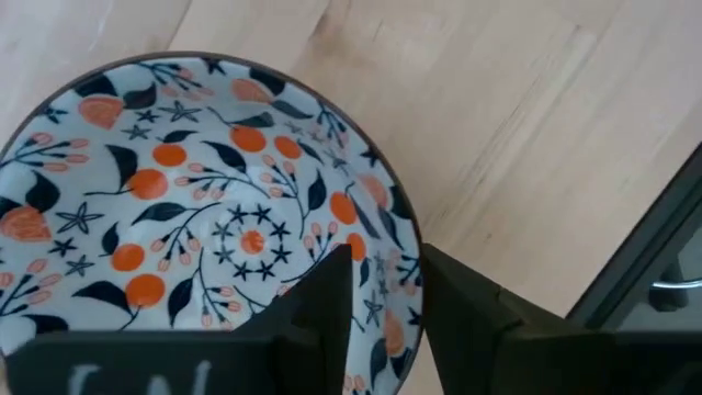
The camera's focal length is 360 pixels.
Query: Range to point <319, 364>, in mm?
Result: 56
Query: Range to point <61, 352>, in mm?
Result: 34
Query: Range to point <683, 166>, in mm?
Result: 138
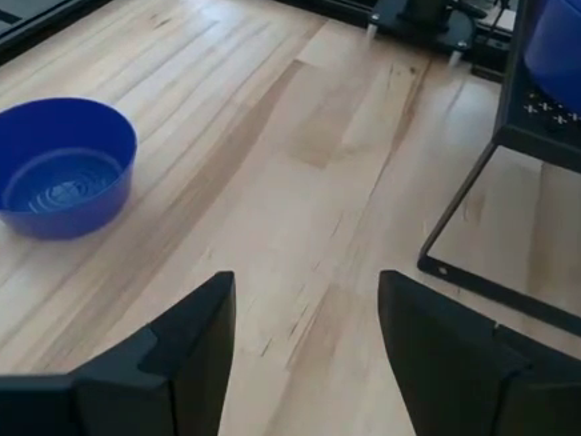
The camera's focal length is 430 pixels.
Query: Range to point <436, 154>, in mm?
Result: 419
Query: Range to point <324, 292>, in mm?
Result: 307
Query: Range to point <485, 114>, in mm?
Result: 473
